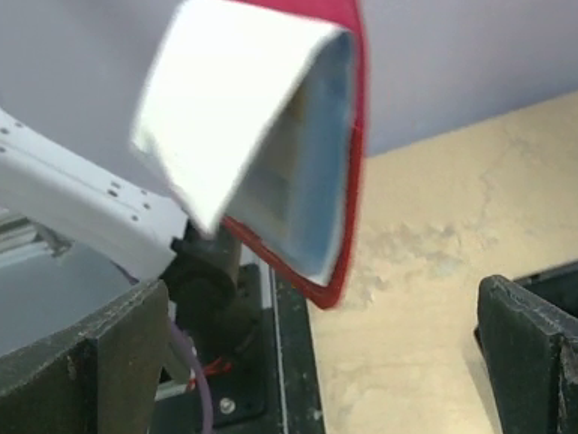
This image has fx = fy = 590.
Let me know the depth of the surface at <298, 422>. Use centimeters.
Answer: I'd say 51.8 centimeters.
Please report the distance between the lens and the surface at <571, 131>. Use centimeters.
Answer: Depth: 68.5 centimeters.
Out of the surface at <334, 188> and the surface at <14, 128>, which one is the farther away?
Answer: It would be the surface at <14, 128>.
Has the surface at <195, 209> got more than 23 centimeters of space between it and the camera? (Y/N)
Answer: N.
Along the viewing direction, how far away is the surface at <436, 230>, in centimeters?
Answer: The surface at <436, 230> sits about 63.8 centimeters away.
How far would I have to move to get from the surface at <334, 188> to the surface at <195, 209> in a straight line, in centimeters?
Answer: Just about 3.9 centimeters.
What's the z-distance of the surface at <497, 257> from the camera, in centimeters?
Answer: Looks like 58.0 centimeters.
